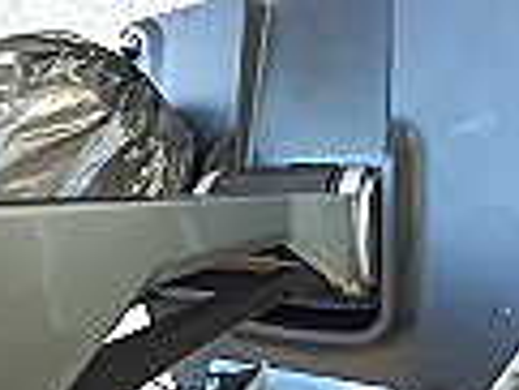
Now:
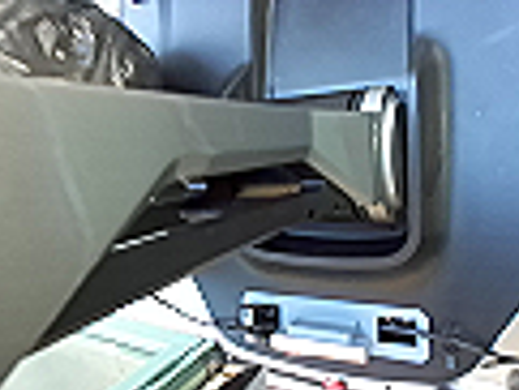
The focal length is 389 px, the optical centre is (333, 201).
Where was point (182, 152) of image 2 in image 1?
[168, 256]
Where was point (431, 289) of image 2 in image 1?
[401, 367]
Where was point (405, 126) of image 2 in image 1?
[380, 205]
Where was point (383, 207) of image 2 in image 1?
[357, 287]
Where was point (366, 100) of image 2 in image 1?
[345, 180]
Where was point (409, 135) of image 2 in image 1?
[384, 213]
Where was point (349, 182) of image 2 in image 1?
[325, 263]
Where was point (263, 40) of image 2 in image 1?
[250, 109]
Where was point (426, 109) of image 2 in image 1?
[401, 188]
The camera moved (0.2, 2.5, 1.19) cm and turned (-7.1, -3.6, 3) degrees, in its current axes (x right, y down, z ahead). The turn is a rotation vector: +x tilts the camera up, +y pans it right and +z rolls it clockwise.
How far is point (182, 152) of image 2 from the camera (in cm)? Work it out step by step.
Match in image 1: (168, 256)
Lens distortion: small
With the camera's turn undone = (168, 256) rotated by (7.1, 3.6, -3) degrees = (199, 214)
Disparity in y = 214 - 152 = 62 px
Pixels from centre = 214 - 201 = 13 px
Depth = (focal length * move down - pixels from centre * move ahead) / disparity = (389 * 2.5 - 13 * 1.19) / 62 = (972.5 - 15.47) / 62 = 957.03 / 62 = 15.4 cm
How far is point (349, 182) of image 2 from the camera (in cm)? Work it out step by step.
Match in image 1: (325, 263)
Lens distortion: small
With the camera's turn undone = (325, 263) rotated by (7.1, 3.6, -3) degrees = (351, 214)
Disparity in y = 214 - 182 = 32 px
Pixels from centre = 214 - 201 = 13 px
Depth = (focal length * move down - pixels from centre * move ahead) / disparity = (389 * 2.5 - 13 * 1.19) / 32 = (972.5 - 15.47) / 32 = 957.03 / 32 = 29.9 cm
